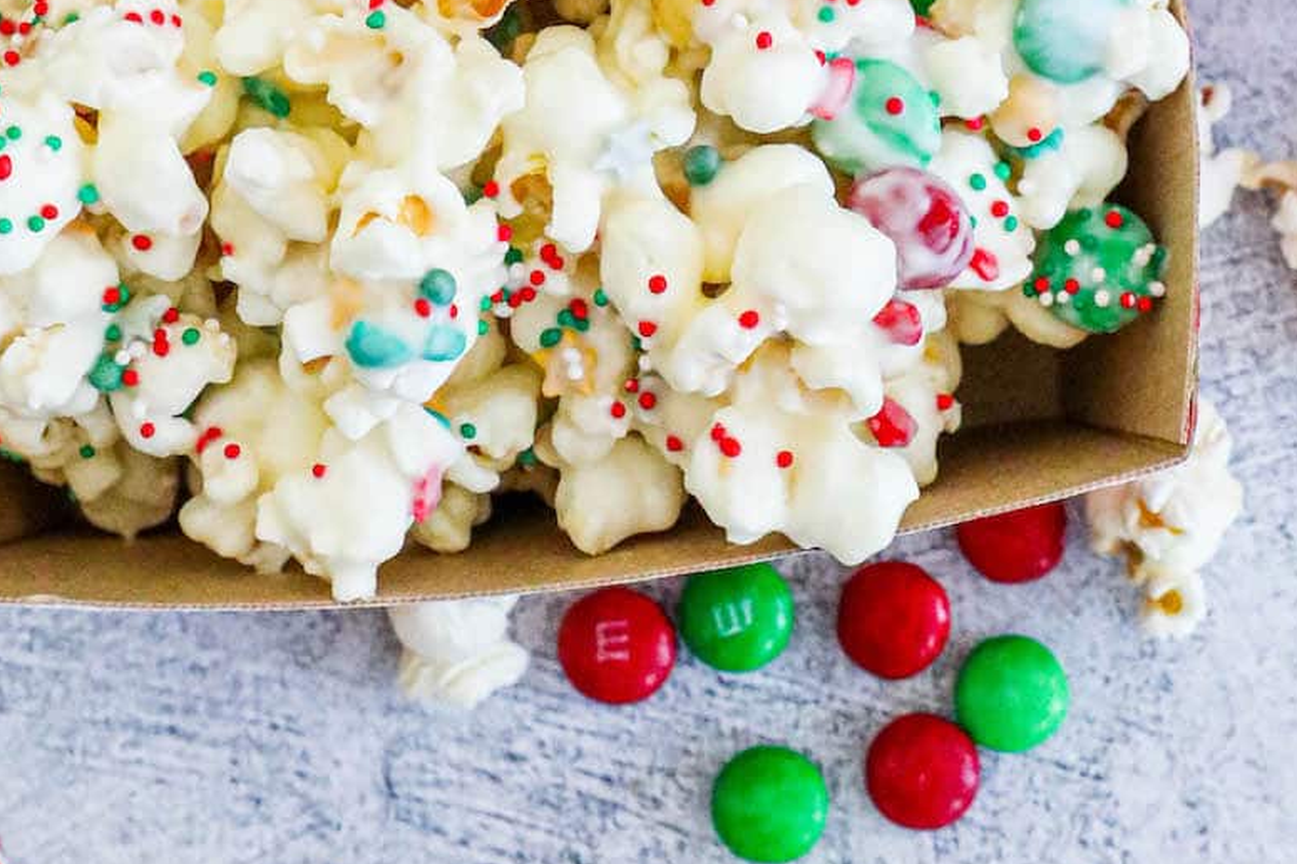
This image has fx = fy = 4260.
### Taking depth into account, what's the distance between the popcorn piece at x=1170, y=526 and the point at x=452, y=786 (centimetres)? Digits only.
9.1

### Could you check if the popcorn piece at x=1170, y=526 is closer to the camera than 90 centimeters?
yes

### Tell me the distance between the point at x=653, y=777 and the point at x=993, y=754. Report lengths in centimetres. Digits only.
4.0

### What's the camera depth reading for the point at x=626, y=766 (centimetres)? Digits only.
50.6

### camera to the point at x=653, y=777 distance pls
Report lengths in centimetres. Digits only.
50.6

### Work out how far the point at x=452, y=786 is from the camera's viewpoint. Report lengths in centimetres. Digits only.
50.5

### what depth is the point at x=993, y=754 at
Report lengths in centimetres. Digits only.
50.6

